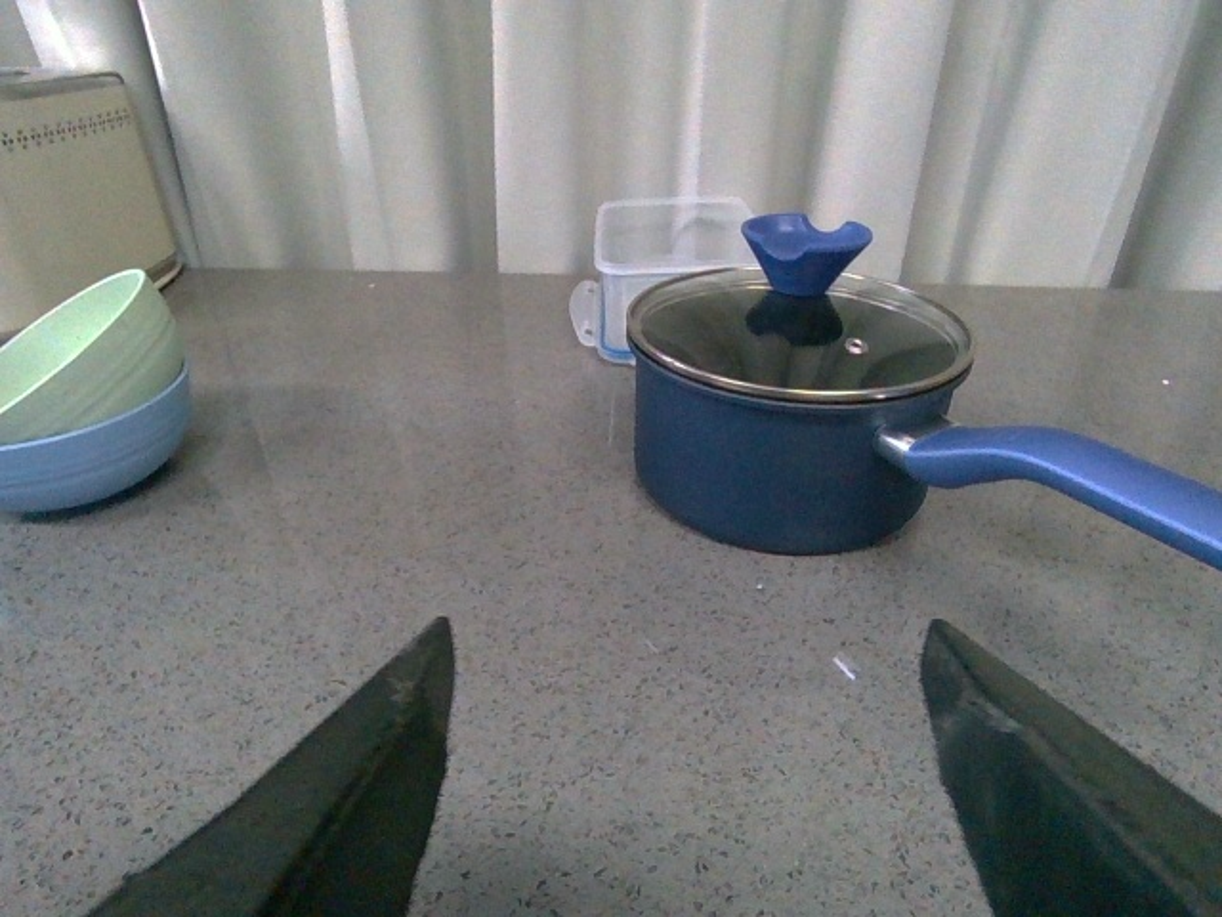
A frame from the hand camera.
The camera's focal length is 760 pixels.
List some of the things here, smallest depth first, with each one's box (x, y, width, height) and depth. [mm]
- blue pot: [628, 269, 594, 300]; 324 mm
- light green bowl: [0, 269, 183, 176]; 352 mm
- blue bowl: [0, 365, 191, 147]; 368 mm
- beige box: [0, 71, 181, 269]; 604 mm
- white curtain: [0, 0, 1222, 288]; 675 mm
- clear plastic container: [569, 197, 187, 166]; 725 mm

